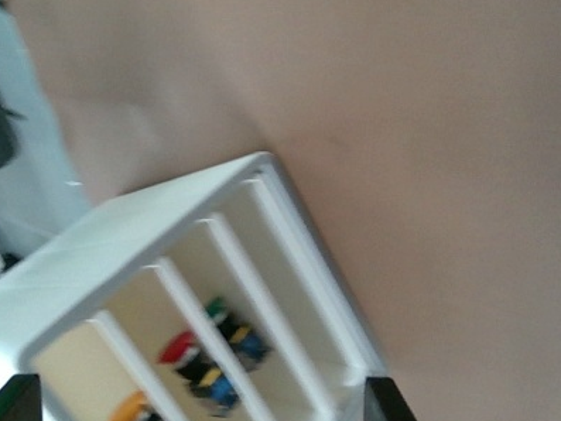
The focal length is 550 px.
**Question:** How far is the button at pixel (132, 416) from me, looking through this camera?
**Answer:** 44.4 centimetres

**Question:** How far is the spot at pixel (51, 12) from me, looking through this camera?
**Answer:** 63.0 centimetres

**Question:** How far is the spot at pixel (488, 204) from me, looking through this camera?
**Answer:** 41.5 centimetres

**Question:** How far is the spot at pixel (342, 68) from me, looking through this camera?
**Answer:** 42.6 centimetres

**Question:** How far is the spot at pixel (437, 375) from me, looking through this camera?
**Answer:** 56.3 centimetres

